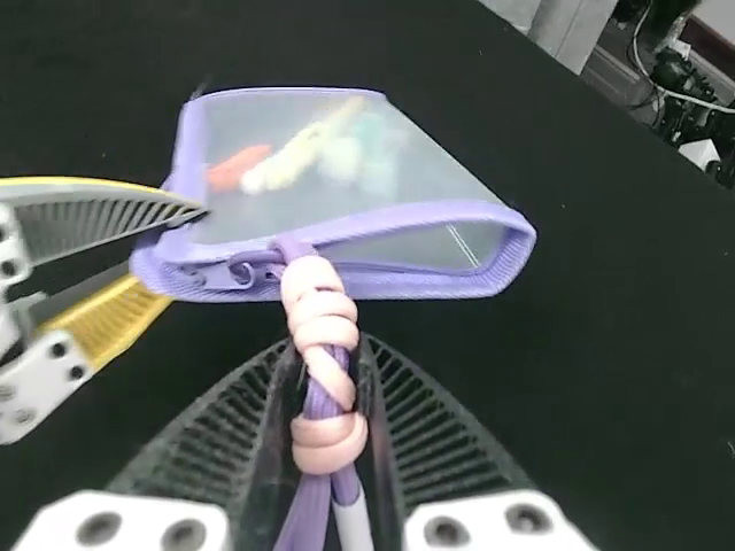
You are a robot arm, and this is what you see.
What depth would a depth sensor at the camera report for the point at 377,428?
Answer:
About 10.1 centimeters.
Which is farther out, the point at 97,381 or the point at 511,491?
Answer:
The point at 97,381.
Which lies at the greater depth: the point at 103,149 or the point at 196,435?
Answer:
The point at 103,149.
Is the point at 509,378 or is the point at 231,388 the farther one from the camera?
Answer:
The point at 509,378.
